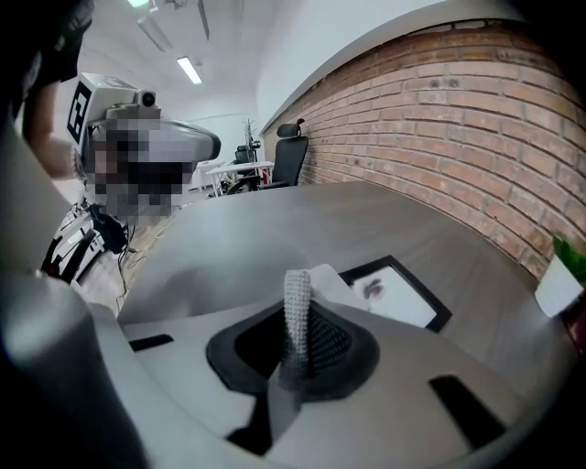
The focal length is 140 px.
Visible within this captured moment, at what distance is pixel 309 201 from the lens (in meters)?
0.407

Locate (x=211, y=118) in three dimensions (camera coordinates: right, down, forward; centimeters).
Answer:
(-242.0, -316.4, 292.1)

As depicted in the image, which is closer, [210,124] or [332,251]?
[332,251]

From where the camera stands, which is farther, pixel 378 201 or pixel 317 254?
pixel 378 201

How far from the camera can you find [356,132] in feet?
2.086

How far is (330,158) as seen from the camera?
36.22 inches

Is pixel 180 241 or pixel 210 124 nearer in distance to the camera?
pixel 180 241

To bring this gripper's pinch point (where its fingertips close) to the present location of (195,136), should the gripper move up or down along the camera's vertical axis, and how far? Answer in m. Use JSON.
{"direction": "up", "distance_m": 0.128}

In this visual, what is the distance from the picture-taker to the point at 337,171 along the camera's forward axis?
2.924 ft

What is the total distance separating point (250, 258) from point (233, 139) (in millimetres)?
4514

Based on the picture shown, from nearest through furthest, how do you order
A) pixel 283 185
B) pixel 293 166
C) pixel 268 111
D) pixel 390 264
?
pixel 390 264
pixel 283 185
pixel 293 166
pixel 268 111

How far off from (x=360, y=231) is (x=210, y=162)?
4602mm

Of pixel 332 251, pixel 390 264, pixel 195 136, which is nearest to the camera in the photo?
pixel 195 136

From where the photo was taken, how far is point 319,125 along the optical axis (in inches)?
37.52

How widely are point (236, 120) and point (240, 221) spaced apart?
4560mm

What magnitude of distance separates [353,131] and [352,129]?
2.3cm

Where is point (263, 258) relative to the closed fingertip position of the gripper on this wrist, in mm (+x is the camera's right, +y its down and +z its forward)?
(-44, -10, 94)

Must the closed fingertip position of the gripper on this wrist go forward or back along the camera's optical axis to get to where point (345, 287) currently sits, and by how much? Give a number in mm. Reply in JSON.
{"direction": "forward", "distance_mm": 37}

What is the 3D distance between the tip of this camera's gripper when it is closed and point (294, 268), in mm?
77

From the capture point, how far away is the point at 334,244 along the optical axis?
0.228 metres

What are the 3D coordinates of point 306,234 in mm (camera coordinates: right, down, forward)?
(17, 8, 256)

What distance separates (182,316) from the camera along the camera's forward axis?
0.115 meters

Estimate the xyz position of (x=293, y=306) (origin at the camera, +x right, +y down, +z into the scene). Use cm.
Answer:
(-0.3, 5.1, 8.6)

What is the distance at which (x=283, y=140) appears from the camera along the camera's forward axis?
1.266 metres

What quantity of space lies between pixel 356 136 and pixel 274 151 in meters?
2.381

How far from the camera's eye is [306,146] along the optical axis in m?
1.042

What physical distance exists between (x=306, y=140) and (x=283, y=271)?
117.2cm
